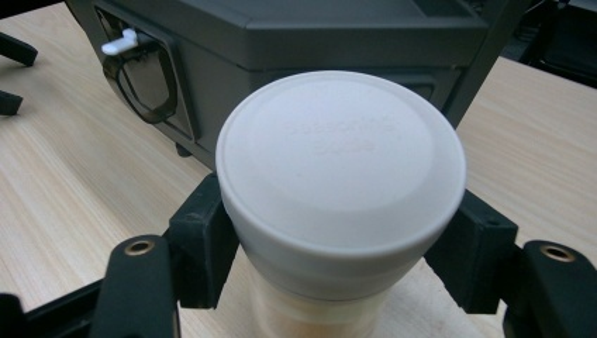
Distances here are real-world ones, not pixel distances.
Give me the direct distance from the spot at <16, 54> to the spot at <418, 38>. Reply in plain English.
Straight-line distance, the spot at <16, 54> to the spot at <418, 38>: 16.4 in.
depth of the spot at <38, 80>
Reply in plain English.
The distance from the camera to the spot at <38, 80> is 13.0 in.
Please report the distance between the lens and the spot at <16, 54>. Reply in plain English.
From the look of it, the spot at <16, 54> is 13.1 in from the camera.
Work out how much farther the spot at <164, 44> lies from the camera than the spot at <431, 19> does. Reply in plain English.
Depth-wise, the spot at <164, 44> exceeds the spot at <431, 19> by 1.3 in.
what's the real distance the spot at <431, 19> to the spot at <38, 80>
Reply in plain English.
The estimated distance from the spot at <38, 80> to the spot at <431, 19> is 15.6 in.
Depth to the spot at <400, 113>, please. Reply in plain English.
The depth of the spot at <400, 113> is 2.7 in.
